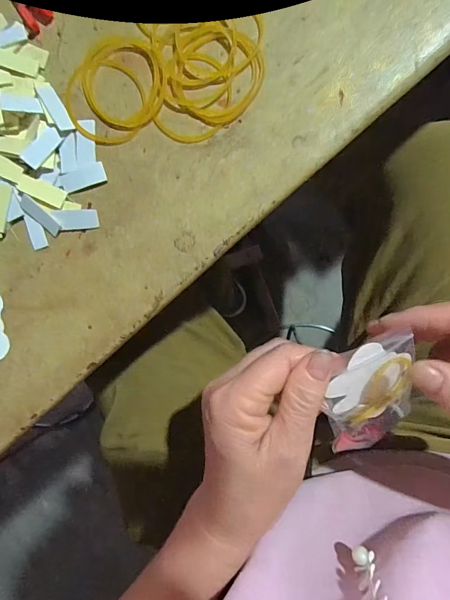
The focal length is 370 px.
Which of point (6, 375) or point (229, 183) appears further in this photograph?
point (6, 375)

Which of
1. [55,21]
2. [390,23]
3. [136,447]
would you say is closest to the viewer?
[390,23]

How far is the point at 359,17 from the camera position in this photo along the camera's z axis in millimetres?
196

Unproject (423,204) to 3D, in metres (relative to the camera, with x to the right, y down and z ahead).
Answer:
(0.176, -0.085, 0.327)

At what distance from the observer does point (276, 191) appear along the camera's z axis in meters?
0.208

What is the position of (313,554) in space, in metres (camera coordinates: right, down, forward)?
(0.057, 0.163, 0.236)

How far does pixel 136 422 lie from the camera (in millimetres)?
326

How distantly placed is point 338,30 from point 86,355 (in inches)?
9.17

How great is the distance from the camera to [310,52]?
7.91 inches

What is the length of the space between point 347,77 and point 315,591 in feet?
0.942

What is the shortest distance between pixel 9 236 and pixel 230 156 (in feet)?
0.477

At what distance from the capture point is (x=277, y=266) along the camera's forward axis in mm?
957

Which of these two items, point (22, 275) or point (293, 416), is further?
point (22, 275)

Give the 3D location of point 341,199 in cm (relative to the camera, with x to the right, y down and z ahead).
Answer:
(28.9, -24.9, 91.2)

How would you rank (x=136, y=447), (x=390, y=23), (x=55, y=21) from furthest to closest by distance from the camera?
(x=136, y=447), (x=55, y=21), (x=390, y=23)

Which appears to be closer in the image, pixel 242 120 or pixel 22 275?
pixel 242 120

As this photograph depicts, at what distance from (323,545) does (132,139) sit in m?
0.283

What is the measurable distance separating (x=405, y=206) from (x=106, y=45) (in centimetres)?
27.1

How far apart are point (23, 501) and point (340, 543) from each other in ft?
3.743

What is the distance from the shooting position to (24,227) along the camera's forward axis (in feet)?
0.749

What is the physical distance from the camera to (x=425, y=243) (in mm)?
330

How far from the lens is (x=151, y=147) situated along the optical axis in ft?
0.708

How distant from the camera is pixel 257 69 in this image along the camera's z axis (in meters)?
0.205
